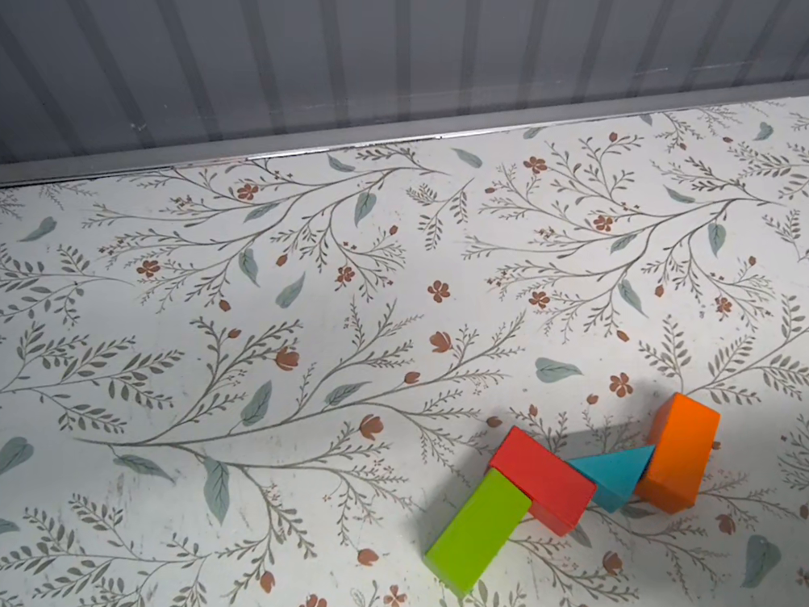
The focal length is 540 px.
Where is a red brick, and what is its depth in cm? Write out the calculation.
Position in the image: (542, 475)
Edge pixels: (496, 451), (582, 513)
Apparent size = sqrt((582 - 496)^2 + (513 - 451)^2) = 106 px
Actual size: about 5.7 cm
Distance from the camera = focal length * actual size / apparent size = 540 * 5.7 / 106 = 29.0 cm
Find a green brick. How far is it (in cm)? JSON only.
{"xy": [477, 532], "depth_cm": 29.7}
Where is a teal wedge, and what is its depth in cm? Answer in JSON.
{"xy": [610, 471], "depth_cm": 31.6}
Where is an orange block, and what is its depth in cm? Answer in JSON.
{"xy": [679, 451], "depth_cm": 32.4}
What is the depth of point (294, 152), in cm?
45.7
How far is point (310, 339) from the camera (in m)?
0.38
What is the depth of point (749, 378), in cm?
38.0
